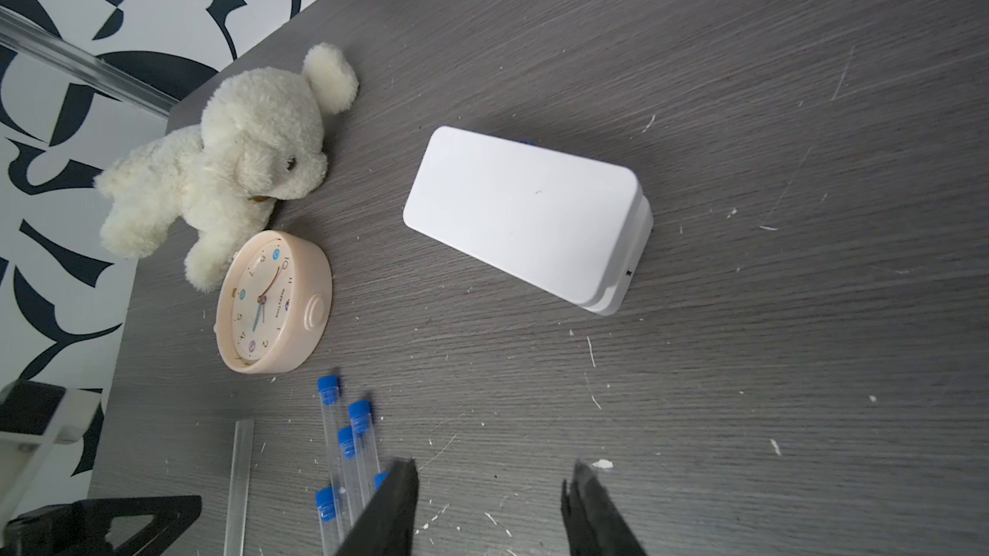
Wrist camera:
1. Is the cream plush toy seen at [215, 171] still farther away than 20 cm along the line the tool tip is pointing? Reply YES or NO.
YES
2. Is the clock seen at [276, 291] still farther away than 30 cm along the line the tool tip is pointing? Reply YES or NO.
NO
3. Is the white box seen at [550, 214] still farther away than 7.1 cm along the line the tool tip is pointing? Reply YES or NO.
YES
4. If I want the fingers aimed exactly at the white box seen at [550, 214], how do I shift them without going forward? Tell me briefly.
2.3 cm right and 2.0 cm up, roughly.
5. State whether the clock seen at [276, 291] appears left or right of the gripper. Tell me briefly.
Left, that's it.
6. Looking at the image, how far left or right of the fingertips is the cream plush toy seen at [215, 171]? Tell me briefly.
Something like 23.5 cm left.
7. How far above or below the gripper's pointing line does the cream plush toy seen at [215, 171] sit in the in-hand camera? Tell me briefly.
1.0 cm up relative to the gripper axis.
